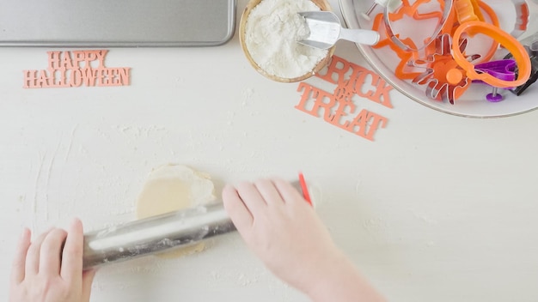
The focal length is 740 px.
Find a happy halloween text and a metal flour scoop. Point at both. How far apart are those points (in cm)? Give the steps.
Happy halloween text: pixel (76, 71), depth ≈ 92.8 cm
Metal flour scoop: pixel (333, 31), depth ≈ 89.1 cm
Difference across the image ≈ 31.9 cm
Depth difference = 92.8 − 89.1 = 3.7 cm
Straight-line distance = √(difference across the image² + depth difference²) = √(31.9² + 3.7²) = 32.1 cm
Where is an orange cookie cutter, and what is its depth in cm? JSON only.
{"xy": [504, 42], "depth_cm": 88.2}
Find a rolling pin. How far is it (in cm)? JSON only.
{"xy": [160, 232], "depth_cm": 85.9}
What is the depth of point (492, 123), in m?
0.95
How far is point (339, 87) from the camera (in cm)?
94.3
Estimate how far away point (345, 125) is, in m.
0.94
